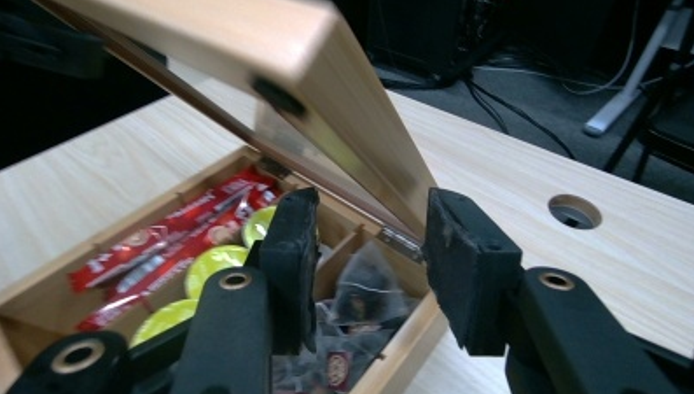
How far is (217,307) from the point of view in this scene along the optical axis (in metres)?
0.063

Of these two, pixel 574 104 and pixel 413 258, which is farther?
pixel 574 104

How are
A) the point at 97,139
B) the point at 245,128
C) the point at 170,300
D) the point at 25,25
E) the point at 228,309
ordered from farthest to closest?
the point at 97,139, the point at 245,128, the point at 170,300, the point at 25,25, the point at 228,309

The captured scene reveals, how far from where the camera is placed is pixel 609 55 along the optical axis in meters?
1.824

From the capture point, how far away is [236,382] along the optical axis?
0.160 feet

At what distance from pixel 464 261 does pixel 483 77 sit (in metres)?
2.073

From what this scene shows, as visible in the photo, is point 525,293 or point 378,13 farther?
point 378,13

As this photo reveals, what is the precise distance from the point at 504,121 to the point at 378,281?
1591mm

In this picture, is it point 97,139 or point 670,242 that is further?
point 97,139

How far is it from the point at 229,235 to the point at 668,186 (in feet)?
5.183

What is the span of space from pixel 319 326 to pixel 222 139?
1.076ft

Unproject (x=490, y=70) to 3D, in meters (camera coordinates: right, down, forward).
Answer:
(0.749, -0.659, 1.991)

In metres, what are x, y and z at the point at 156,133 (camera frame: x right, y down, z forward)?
(-0.258, -0.085, 0.505)

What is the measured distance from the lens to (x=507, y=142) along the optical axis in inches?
18.91

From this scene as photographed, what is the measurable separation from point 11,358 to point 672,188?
5.584ft

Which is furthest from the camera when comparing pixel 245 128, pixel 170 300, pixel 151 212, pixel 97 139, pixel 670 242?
pixel 97 139

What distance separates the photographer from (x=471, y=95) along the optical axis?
1805 mm

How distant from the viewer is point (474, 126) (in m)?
0.507

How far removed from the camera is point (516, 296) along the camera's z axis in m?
0.072

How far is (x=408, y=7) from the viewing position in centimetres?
163.7

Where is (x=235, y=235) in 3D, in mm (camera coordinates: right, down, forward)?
(-82, 28, 279)

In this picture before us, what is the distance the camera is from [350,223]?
11.29 inches

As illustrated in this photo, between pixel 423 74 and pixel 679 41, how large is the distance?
3.263 feet
